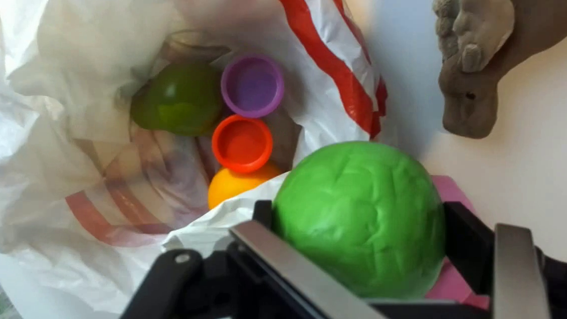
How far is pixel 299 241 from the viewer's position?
13.1 centimetres

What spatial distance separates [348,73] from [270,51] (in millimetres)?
80

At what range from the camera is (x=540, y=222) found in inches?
14.85

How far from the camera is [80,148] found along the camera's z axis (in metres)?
0.323

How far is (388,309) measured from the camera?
0.086m

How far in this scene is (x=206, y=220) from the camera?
28.0 centimetres

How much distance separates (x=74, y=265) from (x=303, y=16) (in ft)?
0.954

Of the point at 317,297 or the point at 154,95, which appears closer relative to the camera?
the point at 317,297

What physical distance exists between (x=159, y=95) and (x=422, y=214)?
23.4 cm

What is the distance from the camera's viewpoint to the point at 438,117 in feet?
1.153

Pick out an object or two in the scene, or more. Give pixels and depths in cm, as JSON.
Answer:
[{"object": "open bag", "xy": [67, 150], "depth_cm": 30.9}, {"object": "red-orange cup", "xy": [242, 144], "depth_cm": 31.7}, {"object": "round green ball", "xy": [359, 184], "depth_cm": 13.3}, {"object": "purple cup", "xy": [252, 86], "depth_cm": 29.7}]

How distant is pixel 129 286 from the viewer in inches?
13.14

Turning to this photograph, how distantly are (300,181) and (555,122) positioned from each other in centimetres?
32.7

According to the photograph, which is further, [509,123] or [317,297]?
[509,123]

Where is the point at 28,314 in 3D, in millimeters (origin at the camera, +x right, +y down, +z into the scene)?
(-295, 179, 429)

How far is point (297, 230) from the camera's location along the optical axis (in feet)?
0.433

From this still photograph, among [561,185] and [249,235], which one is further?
[561,185]

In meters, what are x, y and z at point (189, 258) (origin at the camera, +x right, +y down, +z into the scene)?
(-0.027, 0.029, 0.106)
